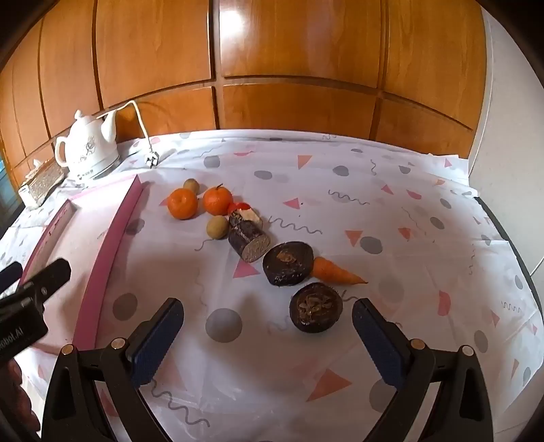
proximity winner point (162, 338) vs the dark round fruit at pixel (316, 312) = point (162, 338)
point (168, 366) camera depth = 0.130 metres
camera depth of the carrot at pixel (335, 271) = 0.189 metres
the dark round fruit at pixel (316, 312)–the carrot at pixel (335, 271) distance = 0.053 metres
point (315, 193) depth value = 0.311 metres
distance from camera to point (180, 313) = 0.101 metres
point (227, 68) z distance from camera = 0.352 metres
deeper of point (257, 77) and point (314, 235) = point (257, 77)
